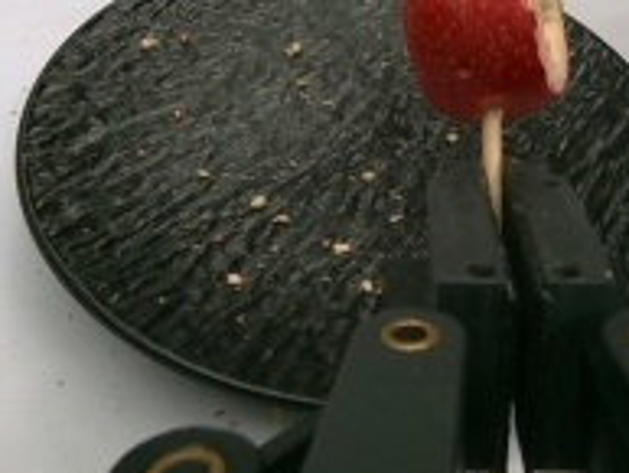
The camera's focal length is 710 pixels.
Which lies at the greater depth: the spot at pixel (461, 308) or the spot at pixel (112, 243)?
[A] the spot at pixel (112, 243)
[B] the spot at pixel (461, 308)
[A] the spot at pixel (112, 243)

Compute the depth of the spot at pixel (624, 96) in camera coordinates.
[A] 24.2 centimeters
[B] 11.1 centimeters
[A] 24.2 centimeters

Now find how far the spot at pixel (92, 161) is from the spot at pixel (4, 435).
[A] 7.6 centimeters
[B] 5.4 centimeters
[A] 7.6 centimeters

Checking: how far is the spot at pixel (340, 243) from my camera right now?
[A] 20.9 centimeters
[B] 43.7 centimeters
[A] 20.9 centimeters

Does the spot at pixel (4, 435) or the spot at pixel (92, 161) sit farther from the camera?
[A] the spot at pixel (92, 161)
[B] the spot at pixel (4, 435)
[A] the spot at pixel (92, 161)

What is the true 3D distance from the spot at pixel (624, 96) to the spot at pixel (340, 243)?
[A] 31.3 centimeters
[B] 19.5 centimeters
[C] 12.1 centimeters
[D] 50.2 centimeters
[C] 12.1 centimeters

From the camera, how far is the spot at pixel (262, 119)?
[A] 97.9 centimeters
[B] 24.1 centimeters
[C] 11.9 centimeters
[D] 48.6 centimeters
[B] 24.1 centimeters

